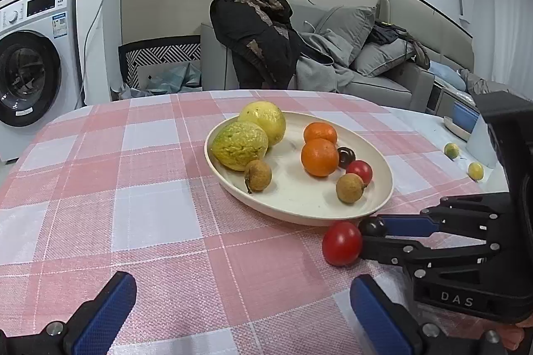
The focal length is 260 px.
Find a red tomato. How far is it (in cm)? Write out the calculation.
Pixel: (343, 240)
Edge pixels: (342, 221), (342, 266)
Apparent size = 266 - 221 = 45 px
Physical size ≈ 3.3 cm
Depth = focal length · physical size / apparent size = 260 · 3.3 / 45 = 19.1 cm
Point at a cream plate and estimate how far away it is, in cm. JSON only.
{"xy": [299, 197], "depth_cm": 23.5}
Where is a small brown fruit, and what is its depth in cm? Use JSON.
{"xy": [349, 188], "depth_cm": 22.0}
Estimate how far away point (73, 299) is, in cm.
14.2
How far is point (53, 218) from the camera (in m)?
0.20
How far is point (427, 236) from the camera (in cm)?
17.2
